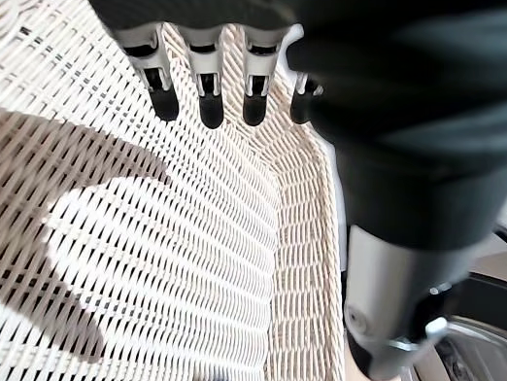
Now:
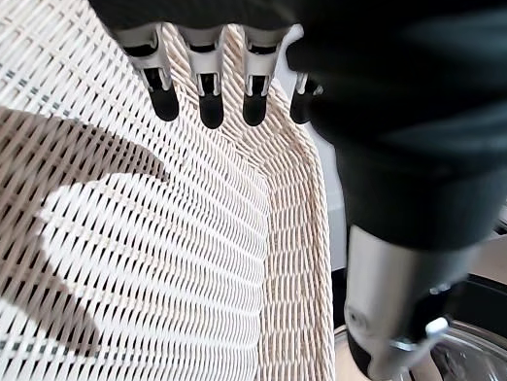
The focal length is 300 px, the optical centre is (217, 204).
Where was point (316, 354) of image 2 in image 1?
[324, 341]
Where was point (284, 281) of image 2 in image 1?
[293, 272]
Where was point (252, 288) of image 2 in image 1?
[263, 277]
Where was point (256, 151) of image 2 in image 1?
[267, 148]
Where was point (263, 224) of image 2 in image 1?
[274, 218]
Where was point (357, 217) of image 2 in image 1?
on the gripper
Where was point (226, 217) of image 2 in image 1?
[240, 206]
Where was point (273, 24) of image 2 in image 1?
on the gripper
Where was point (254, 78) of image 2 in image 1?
on the gripper
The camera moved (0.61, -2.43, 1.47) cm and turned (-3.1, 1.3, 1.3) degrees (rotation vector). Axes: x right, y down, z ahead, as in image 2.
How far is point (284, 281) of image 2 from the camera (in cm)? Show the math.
Same point in image 1: (293, 272)
Lens distortion: small
With the camera's turn undone = (293, 272) rotated by (3.1, -1.3, -1.3) degrees = (286, 253)
Disparity in y = 253 - 281 = -28 px
Pixels from centre = 253 - 204 = 49 px
Depth = (focal length * move down - pixels from centre * move ahead) / disparity = (300 * (-2.43) - 49 * 1.47) / (-28) = (-729 - 72.03) / (-28) = -801.03 / (-28) = 28.6 cm
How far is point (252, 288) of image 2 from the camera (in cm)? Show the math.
Same point in image 1: (263, 277)
Lens distortion: small
With the camera's turn undone = (263, 277) rotated by (3.1, -1.3, -1.3) degrees = (257, 259)
Disparity in y = 259 - 288 = -29 px
Pixels from centre = 259 - 204 = 55 px
Depth = (focal length * move down - pixels from centre * move ahead) / disparity = (300 * (-2.43) - 55 * 1.47) / (-29) = (-729 - 80.85) / (-29) = -809.85 / (-29) = 27.9 cm
